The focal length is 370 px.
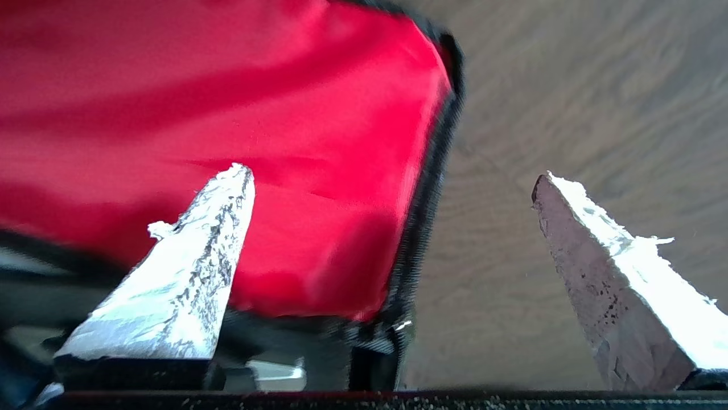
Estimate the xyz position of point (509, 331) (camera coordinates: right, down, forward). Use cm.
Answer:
(17.3, 15.1, 43.3)

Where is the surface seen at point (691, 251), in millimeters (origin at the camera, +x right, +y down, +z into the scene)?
(295, 42, 326)

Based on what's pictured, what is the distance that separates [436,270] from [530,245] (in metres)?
0.094

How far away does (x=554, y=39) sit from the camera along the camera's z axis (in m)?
0.232

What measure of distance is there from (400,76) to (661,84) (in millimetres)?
182

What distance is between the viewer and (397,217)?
0.174 metres

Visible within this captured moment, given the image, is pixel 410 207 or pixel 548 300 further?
pixel 548 300

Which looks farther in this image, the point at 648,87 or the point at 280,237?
the point at 648,87

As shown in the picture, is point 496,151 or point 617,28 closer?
point 617,28

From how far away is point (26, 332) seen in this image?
0.244 meters

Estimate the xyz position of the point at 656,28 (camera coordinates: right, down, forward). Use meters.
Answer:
(0.178, -0.107, 0.222)

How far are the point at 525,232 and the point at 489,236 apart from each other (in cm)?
3.1

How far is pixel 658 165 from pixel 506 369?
328mm

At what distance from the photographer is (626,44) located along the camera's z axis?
229mm

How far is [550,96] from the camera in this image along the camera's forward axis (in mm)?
254

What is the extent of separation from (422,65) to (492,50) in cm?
7.1

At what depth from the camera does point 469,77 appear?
0.253 m

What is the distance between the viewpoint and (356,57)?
7.90 inches

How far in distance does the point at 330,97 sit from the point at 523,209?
0.208m

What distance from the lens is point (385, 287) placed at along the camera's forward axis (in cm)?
16.3

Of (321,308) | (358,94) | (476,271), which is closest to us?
(321,308)

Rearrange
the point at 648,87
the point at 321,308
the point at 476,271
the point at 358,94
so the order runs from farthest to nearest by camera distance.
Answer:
the point at 476,271
the point at 648,87
the point at 358,94
the point at 321,308

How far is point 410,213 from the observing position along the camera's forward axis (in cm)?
17.6
